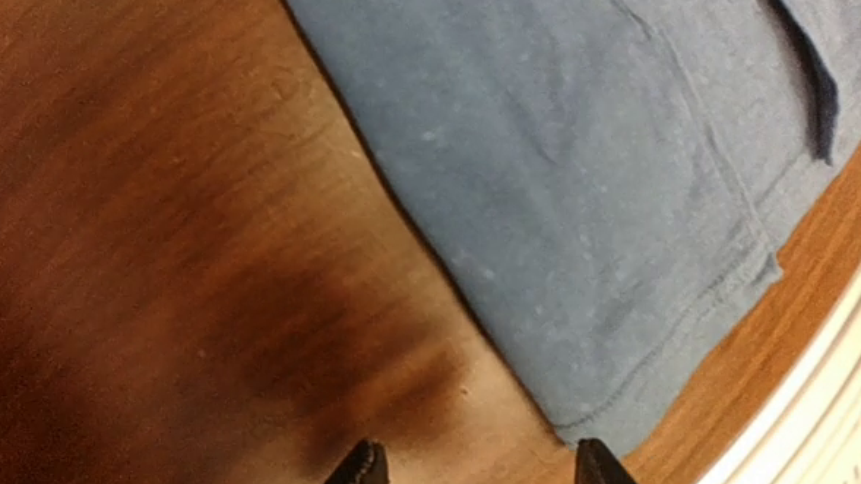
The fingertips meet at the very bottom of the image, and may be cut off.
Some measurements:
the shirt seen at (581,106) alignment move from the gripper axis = right: 3.0 cm / up: 5.5 cm
